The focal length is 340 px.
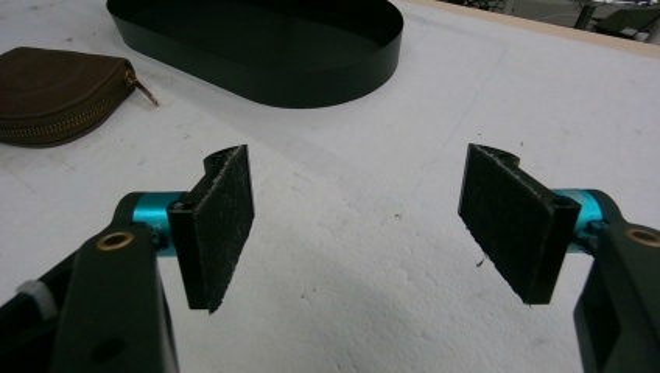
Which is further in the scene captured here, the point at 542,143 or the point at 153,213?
the point at 542,143

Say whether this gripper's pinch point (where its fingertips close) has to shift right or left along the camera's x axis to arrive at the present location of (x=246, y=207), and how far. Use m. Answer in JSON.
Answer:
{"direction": "left", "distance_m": 0.036}

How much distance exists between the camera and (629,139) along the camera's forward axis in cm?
21.0

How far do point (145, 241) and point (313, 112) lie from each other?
183mm

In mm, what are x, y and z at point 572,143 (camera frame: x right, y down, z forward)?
(151, -26, 209)

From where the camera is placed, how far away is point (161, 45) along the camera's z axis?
0.276 meters

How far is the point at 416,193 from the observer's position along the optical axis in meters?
0.186

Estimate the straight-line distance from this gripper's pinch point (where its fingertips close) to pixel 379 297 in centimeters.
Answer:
5.7

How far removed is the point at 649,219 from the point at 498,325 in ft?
0.347

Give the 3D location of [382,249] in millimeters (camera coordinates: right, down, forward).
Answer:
(25, 31, 164)

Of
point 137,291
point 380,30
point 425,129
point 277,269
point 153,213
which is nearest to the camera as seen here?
point 137,291

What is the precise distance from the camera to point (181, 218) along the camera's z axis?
2.79 inches

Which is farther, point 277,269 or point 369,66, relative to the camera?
point 369,66

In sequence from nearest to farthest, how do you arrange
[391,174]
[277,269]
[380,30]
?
[277,269]
[391,174]
[380,30]

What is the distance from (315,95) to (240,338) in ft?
0.524

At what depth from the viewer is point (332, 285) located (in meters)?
0.153

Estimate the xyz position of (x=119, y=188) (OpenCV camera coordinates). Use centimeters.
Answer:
(-12.3, 0.2, 19.7)

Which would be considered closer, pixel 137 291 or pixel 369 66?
pixel 137 291

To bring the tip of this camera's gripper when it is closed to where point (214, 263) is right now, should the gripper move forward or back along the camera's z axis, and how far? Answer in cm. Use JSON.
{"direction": "back", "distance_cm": 3.2}

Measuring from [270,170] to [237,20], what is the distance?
0.734ft

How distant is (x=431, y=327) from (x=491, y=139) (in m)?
0.130

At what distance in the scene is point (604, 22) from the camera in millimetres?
1594

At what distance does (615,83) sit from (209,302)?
12.39 inches

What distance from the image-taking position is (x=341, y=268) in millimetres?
158

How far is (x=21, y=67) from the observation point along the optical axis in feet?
0.802

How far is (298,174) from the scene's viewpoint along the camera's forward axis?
19.9 centimetres

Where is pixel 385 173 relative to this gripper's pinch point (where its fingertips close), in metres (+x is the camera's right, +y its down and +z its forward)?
(0.024, -0.014, 0.085)
